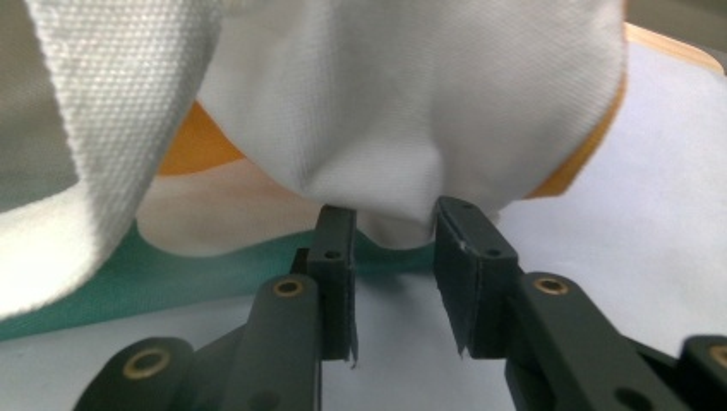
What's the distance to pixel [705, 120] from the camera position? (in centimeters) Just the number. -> 19.5
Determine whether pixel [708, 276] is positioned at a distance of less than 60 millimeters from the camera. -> No
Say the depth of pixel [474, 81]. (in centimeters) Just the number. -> 8.7
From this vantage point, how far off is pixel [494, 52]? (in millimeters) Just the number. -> 83
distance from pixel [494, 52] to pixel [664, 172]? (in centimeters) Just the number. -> 14.3
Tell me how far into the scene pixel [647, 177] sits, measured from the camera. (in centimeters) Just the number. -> 16.8
